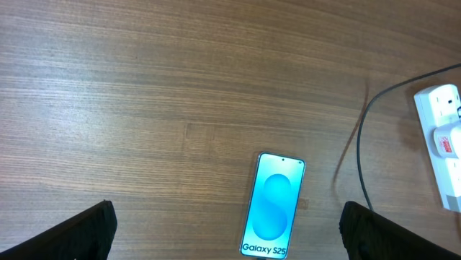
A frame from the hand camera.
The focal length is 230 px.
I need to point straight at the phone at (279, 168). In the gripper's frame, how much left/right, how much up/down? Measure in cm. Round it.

Right: 7 centimetres, down: 12 centimetres.

